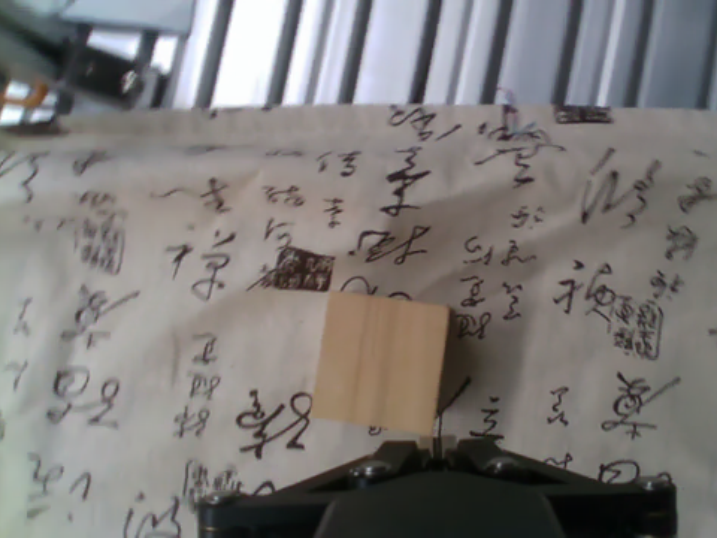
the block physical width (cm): 5.6
